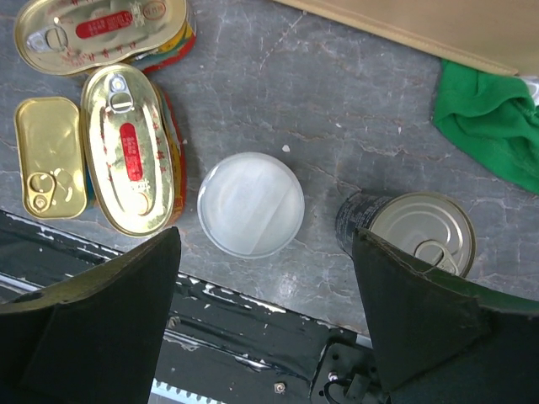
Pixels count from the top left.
If the box drawn around the dark blue can at column 413, row 231 is expanded until it covers the white-lidded can at column 251, row 204 too, which vertical edge of the box stays where it was, the right or left one?
[1] left
[2] right
Answer: 2
On a slide of this picture viewed from its printed side, which way from the dark blue can at column 413, row 231 is the white-lidded can at column 251, row 204, left or right?
[1] left
[2] right
Answer: 1
